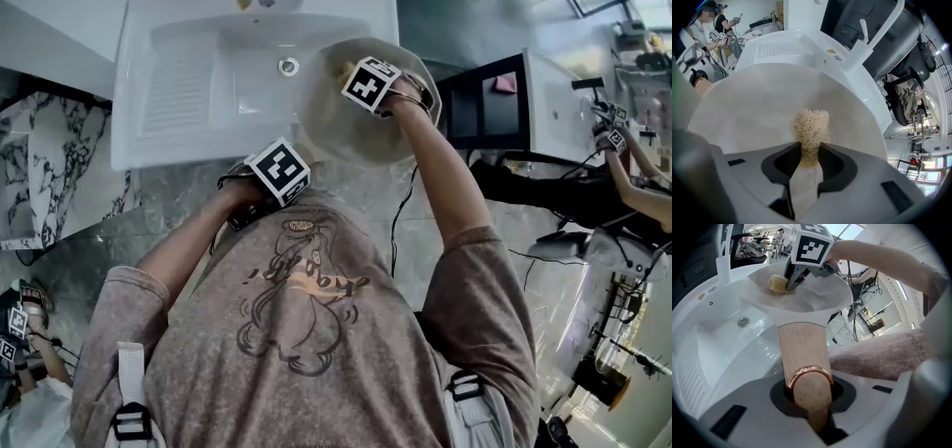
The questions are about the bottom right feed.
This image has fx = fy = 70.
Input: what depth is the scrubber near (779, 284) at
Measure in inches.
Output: 6.3 inches
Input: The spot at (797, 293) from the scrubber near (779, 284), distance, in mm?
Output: 82 millimetres
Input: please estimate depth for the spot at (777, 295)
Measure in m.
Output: 0.188 metres
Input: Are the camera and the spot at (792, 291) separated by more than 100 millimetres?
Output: yes
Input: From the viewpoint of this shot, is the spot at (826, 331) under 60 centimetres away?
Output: no
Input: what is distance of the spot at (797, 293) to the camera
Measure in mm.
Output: 230 millimetres
